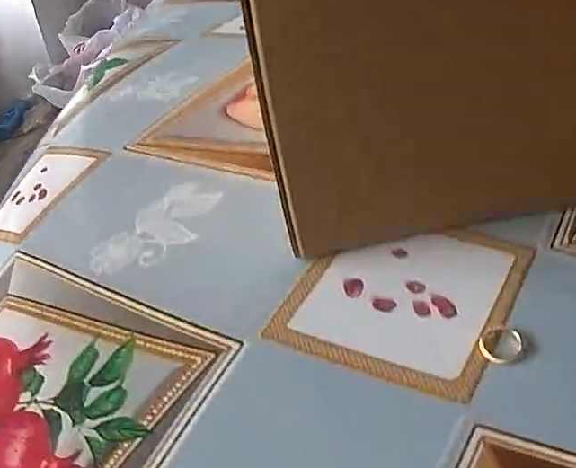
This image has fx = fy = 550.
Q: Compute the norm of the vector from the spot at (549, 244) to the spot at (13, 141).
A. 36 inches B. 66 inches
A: B. 66 inches
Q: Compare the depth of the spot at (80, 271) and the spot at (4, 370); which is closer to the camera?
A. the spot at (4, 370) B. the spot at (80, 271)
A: A. the spot at (4, 370)
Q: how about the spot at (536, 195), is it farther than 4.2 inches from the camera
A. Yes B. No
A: A. Yes
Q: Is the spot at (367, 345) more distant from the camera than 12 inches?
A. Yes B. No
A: B. No
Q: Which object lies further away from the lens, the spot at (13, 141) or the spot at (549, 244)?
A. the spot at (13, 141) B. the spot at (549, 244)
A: A. the spot at (13, 141)
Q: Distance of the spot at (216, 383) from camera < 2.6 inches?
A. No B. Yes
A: A. No
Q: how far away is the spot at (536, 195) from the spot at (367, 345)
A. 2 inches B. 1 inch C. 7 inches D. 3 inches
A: D. 3 inches
